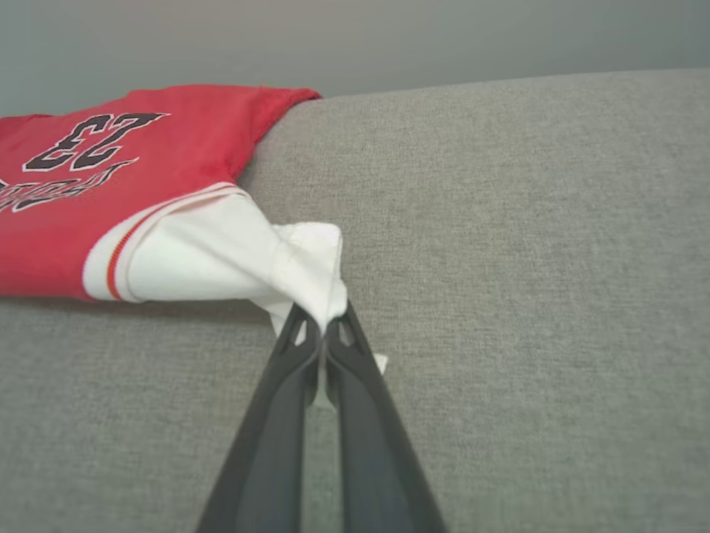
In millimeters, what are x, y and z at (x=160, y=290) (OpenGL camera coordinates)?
(-69, -9, -122)

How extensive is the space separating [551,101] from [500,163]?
6.6 centimetres

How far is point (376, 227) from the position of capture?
0.181 metres

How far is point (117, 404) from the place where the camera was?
0.142m

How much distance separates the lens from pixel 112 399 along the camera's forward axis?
5.63 inches

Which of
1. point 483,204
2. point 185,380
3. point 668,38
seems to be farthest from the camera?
point 668,38

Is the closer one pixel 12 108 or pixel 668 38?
pixel 668 38

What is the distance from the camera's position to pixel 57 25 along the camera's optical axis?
0.388 m

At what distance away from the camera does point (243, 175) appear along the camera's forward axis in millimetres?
212

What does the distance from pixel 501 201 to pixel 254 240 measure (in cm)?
12.4

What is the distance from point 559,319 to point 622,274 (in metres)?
0.035

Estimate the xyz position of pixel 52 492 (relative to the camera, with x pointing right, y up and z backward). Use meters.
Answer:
(-0.119, -0.090, -0.126)

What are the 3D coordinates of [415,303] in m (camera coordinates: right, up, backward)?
(0.025, -0.016, -0.157)

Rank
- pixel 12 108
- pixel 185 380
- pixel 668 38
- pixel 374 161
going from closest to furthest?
pixel 185 380 < pixel 374 161 < pixel 668 38 < pixel 12 108

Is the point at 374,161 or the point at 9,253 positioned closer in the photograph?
the point at 9,253

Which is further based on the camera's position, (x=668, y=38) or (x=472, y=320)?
(x=668, y=38)

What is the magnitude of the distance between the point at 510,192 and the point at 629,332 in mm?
78

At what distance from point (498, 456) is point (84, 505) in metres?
0.153

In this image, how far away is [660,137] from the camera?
201 mm

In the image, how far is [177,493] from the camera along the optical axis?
0.125 m

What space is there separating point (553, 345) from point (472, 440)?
4.8 cm

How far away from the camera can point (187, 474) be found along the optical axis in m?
0.128

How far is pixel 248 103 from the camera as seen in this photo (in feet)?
0.759
